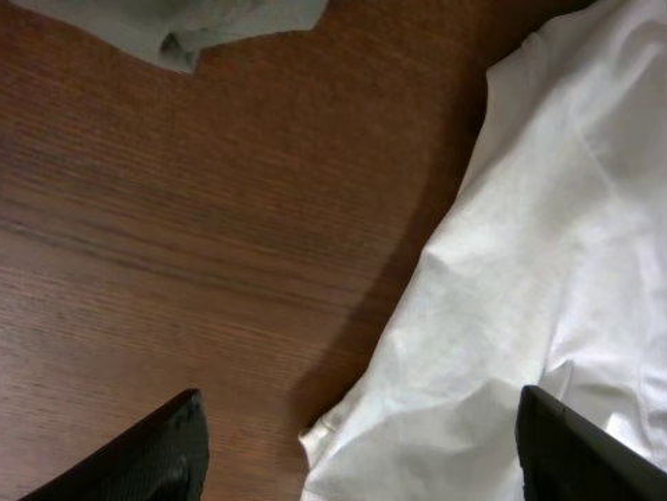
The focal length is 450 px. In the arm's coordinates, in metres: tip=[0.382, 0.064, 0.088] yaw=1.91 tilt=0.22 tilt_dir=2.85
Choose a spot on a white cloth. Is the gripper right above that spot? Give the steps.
White cloth: at (609, 284)
Going straight down, the gripper lands at: (332, 268)
Offset right in the picture ≈ 0.108 m
Offset up in the picture ≈ -0.002 m
Picture right, in the arm's axes = (cos(yaw), sin(yaw)) = (cos(1.91), sin(1.91)) = (-0.333, 0.943)
Picture up, in the arm's axes = (-sin(yaw), cos(yaw)) = (-0.943, -0.333)
Move = offset right × picture right + offset up × picture up = 0.108 × (-0.333, 0.943) + (-0.002) × (-0.943, -0.333) = (-0.034, 0.103) m
Target = tip + move = (0.382, 0.064) + (-0.034, 0.103) = (0.348, 0.167) m
Distance to move = √((-0.034)² + 0.103²) = 0.108 m
Lined up (within 0.02 m)? 0.108 ≥ 0.02, so no
